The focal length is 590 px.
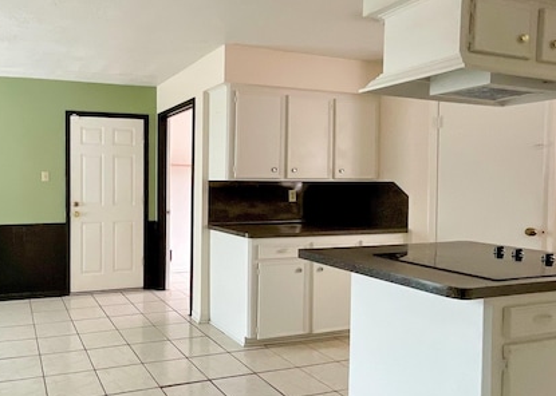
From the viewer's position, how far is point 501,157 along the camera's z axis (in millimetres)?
4061

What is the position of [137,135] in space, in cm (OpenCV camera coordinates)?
(-152, -67, 653)

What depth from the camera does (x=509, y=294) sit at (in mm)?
1971

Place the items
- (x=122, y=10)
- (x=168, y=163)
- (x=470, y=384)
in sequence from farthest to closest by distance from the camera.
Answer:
(x=168, y=163) → (x=122, y=10) → (x=470, y=384)

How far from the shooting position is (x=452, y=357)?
2142mm

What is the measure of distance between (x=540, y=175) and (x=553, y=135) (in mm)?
271

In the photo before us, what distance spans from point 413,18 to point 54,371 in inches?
118

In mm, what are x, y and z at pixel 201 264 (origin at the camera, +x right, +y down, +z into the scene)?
(-642, 562, 4975)

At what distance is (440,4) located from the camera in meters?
2.36

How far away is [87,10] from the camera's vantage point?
146 inches

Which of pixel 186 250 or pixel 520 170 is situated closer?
pixel 520 170

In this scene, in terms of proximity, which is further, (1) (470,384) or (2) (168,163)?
(2) (168,163)

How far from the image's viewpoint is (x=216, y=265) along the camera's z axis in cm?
484

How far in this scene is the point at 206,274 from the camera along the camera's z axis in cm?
501

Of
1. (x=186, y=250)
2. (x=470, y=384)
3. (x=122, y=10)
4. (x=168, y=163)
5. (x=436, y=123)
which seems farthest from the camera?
(x=186, y=250)

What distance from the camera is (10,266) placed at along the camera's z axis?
604cm

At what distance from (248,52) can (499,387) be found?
325 cm

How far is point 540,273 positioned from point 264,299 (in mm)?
2416

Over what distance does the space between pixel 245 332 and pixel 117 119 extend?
10.4 ft

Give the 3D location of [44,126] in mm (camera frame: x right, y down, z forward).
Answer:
(-2363, -718, 6161)

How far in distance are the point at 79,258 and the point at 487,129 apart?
435 cm

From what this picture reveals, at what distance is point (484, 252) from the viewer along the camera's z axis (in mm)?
2920

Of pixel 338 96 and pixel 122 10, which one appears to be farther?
pixel 338 96
